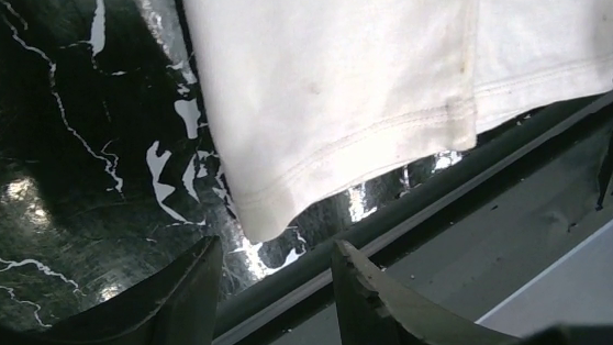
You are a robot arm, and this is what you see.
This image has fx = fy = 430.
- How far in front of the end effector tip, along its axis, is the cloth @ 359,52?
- Along the gripper's pointing direction, the cloth @ 359,52 lies ahead of the fingertips by 2.3 inches.
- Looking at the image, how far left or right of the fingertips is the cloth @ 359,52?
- Compared with the fingertips, the cloth @ 359,52 sits off to the side by 1.2 inches right.
